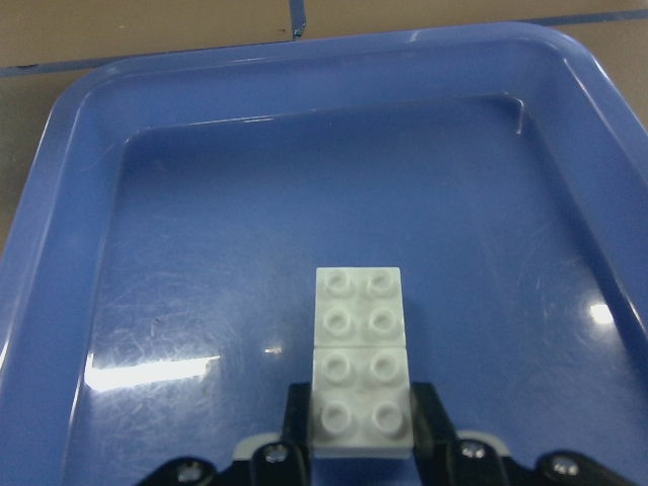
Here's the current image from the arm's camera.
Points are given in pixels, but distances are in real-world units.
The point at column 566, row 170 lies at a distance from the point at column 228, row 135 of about 173 mm.
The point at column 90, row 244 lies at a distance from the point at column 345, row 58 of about 155 mm.
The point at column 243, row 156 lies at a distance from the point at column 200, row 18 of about 142 mm.
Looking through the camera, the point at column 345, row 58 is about 246 mm away.
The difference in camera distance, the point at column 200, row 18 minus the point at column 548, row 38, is 84 mm.
